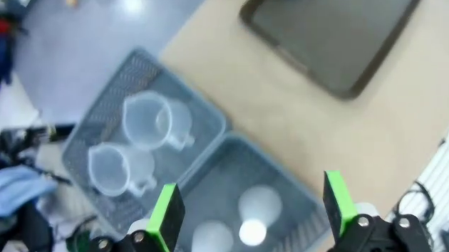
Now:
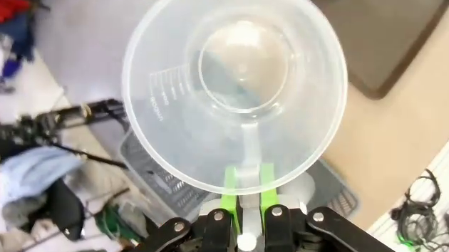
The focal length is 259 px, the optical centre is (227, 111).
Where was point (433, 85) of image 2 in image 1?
[416, 82]
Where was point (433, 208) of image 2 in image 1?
[427, 225]
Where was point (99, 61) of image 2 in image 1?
[73, 84]
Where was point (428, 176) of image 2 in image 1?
[419, 189]
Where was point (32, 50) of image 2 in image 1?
[11, 73]
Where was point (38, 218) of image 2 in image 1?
[10, 239]
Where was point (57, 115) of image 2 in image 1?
[23, 133]
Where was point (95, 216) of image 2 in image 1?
[66, 240]
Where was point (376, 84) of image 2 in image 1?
[346, 86]
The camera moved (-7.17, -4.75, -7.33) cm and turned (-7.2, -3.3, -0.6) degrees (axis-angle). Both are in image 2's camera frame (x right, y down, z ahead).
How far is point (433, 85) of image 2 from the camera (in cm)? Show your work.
Match in image 1: (416, 82)
Lens distortion: too large to triangulate
Estimated depth: about 47.5 cm
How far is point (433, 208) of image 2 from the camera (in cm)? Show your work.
Match in image 1: (427, 225)
Lens distortion: too large to triangulate
Estimated depth: about 59.8 cm
